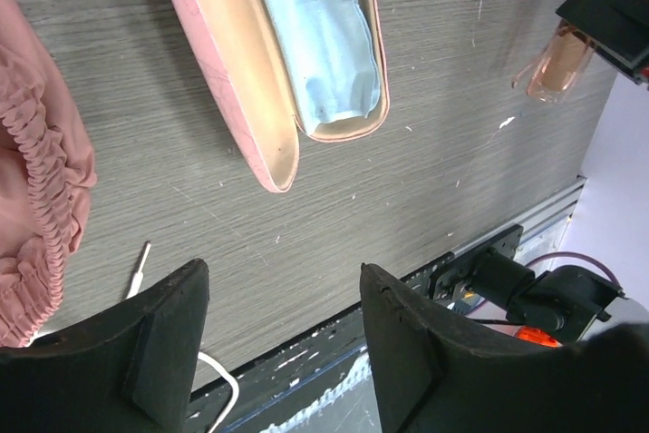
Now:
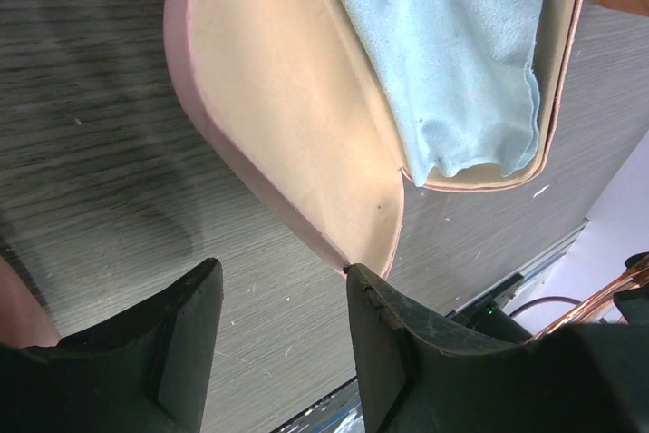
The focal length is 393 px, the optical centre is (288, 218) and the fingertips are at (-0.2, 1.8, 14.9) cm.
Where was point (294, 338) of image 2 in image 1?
[281, 223]
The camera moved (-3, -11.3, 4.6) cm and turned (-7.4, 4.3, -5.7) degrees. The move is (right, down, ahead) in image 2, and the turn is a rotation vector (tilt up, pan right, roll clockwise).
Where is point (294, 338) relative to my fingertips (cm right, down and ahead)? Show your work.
Same point in image 1: (281, 223)
Lens distortion: small
With the camera's turn undone = (281, 223) rotated by (7.4, -4.3, 5.7) degrees = (253, 170)
Parallax in y = 170 - 338 = -168 px
Pixels from centre = 170 - 218 = -48 px
Depth = (focal length × move down - pixels from centre × move ahead) / parallax = (393 × (-11.3) - (-48) × 4.6) / (-168) = (-4440.9 - (-220.8)) / (-168) = -4220.1 / (-168) = 25.1 cm
Right of the camera = (x - centre x) × depth / focal length = (294 - 288) × 25.1 / 393 = 0.4 cm
Down from the camera = (y - centre y) × depth / focal length = (338 - 218) × 25.1 / 393 = 7.7 cm
Offset = (right, down, depth) - fingertips = (0.4, 7.7, 25.1) - (-0.2, 1.8, 14.9) = (0.6, 5.9, 10.2) cm
Would closing now pinch that exact spot? no
